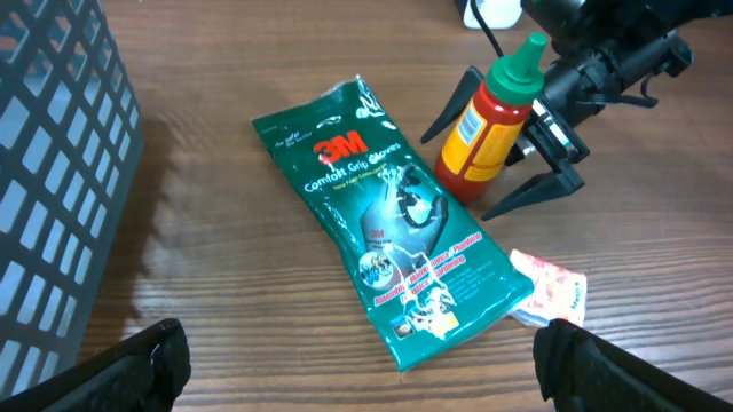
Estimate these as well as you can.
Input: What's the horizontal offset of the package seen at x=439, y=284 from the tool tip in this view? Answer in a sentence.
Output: I need to move sideways to line up with the package seen at x=439, y=284, and the move is 0.061 metres to the right.
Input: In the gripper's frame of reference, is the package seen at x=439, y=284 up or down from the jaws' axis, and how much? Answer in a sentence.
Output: The TCP, moving up or down in gripper coordinates to center on the package seen at x=439, y=284, needs to go 0.127 metres down.
